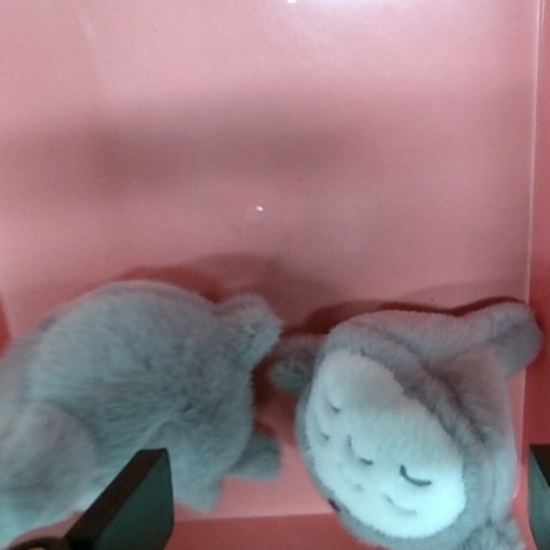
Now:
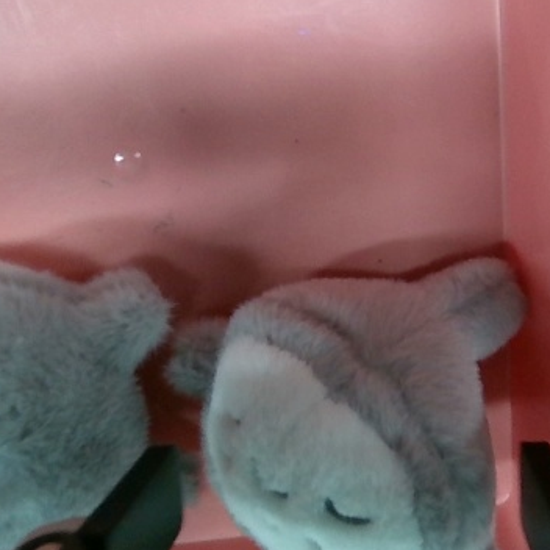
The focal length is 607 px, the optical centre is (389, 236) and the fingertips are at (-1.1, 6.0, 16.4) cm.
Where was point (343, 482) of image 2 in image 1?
[414, 454]
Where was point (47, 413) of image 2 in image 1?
[202, 394]
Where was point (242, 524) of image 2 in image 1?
[328, 488]
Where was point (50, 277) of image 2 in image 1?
[198, 296]
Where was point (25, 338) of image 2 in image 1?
[191, 339]
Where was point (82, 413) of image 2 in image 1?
[221, 397]
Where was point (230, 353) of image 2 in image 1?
[331, 361]
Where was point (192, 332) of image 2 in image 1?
[293, 344]
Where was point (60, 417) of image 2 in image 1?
[209, 398]
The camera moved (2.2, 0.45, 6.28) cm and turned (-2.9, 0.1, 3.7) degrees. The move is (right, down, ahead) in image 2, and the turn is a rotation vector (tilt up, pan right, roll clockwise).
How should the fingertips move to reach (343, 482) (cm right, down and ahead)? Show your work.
Match in image 1: (414, 454)
Lens distortion: small
With the camera's turn undone = (414, 454) rotated by (2.9, -0.1, -3.7) degrees = (425, 418)
Parallax in x = 425 - 343 = 82 px
Pixels from centre = 425 - 389 = 36 px
Depth = (focal length × move right - pixels from centre × move ahead) / parallax = (607 × 2.2 - 36 × 6.28) / 82 = (1335.4 - 226.08) / 82 = 1109.32 / 82 = 13.5 cm
Right of the camera = (x - centre x) × depth / focal length = (343 - 389) × 13.5 / 607 = -1.0 cm
Down from the camera = (y - centre y) × depth / focal length = (482 - 236) × 13.5 / 607 = 5.5 cm
From the fingertips = (right, down, depth) - fingertips = (-1.0, 5.5, 13.5) - (-1.1, 6.0, 16.4) = (0.1, -0.5, -2.9) cm
Between the fingers? maybe
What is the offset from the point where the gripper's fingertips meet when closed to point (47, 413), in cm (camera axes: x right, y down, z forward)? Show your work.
Match in image 1: (202, 394)
Lens distortion: small
With the camera's turn undone = (202, 394) rotated by (2.9, -0.1, -3.7) degrees = (213, 373)
Parallax in x = 213 - 47 = 166 px
Pixels from centre = 213 - 389 = -176 px
Depth = (focal length × move right - pixels from centre × move ahead) / parallax = (607 × 2.2 - (-176) × 6.28) / 166 = (1335.4 - (-1105.28)) / 166 = 2440.68 / 166 = 14.7 cm
Right of the camera = (x - centre x) × depth / focal length = (47 - 389) × 14.7 / 607 = -8.3 cm
Down from the camera = (y - centre y) × depth / focal length = (413 - 236) × 14.7 / 607 = 4.3 cm
From the fingertips = (right, down, depth) - fingertips = (-8.3, 4.3, 14.7) - (-1.1, 6.0, 16.4) = (-7.2, -1.7, -1.7) cm
Between the fingers? no
